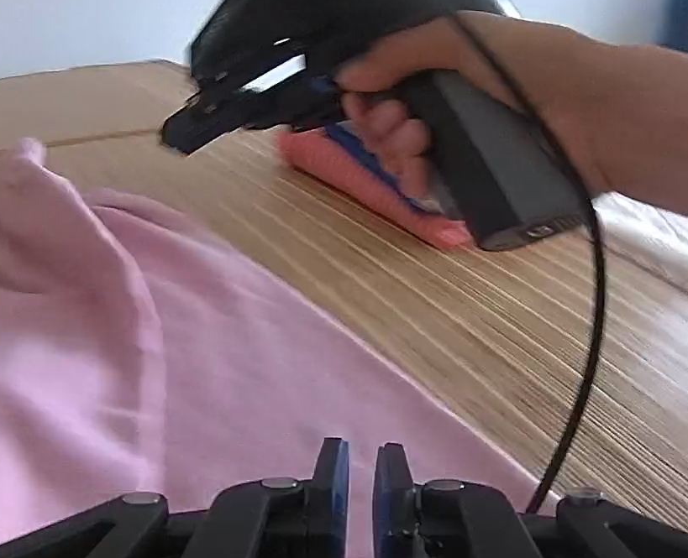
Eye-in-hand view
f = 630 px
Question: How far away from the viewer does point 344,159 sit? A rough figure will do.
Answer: ~23in

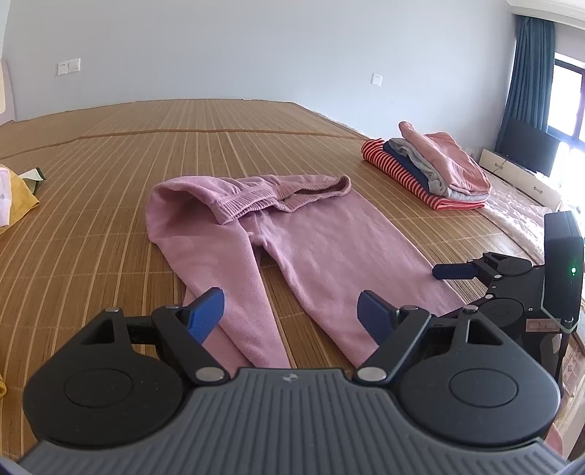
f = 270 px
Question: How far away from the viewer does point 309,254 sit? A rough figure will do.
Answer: ~12in

